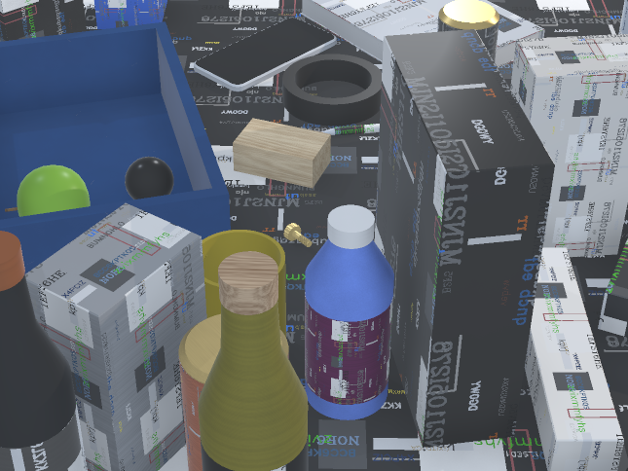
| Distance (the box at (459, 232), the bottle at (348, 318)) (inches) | 4.4 |
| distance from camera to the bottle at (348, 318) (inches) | 30.3 |
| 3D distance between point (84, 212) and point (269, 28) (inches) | 17.8 |
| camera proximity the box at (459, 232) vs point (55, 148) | box at (459, 232) |
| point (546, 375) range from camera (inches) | 31.9 |
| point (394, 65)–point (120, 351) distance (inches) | 10.1 |
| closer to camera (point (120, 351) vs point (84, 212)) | point (120, 351) |
